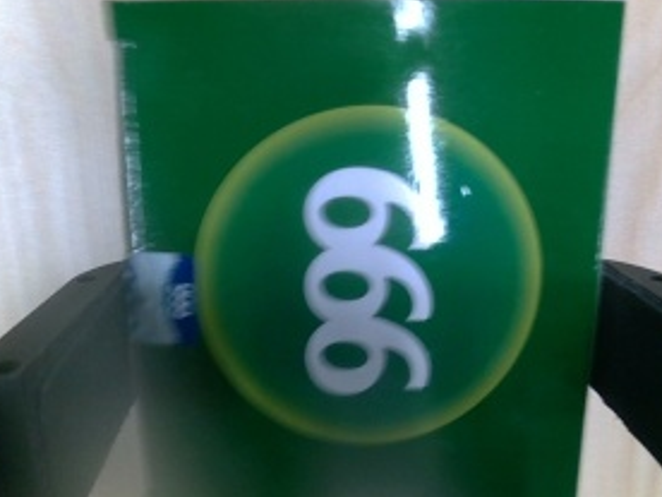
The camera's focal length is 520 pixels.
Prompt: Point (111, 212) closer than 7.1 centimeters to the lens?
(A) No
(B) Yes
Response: (A)

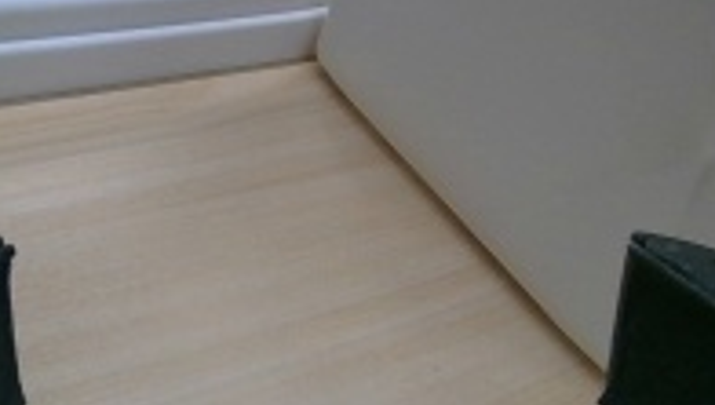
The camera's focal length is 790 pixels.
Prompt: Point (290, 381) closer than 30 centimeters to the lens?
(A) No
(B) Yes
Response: (B)

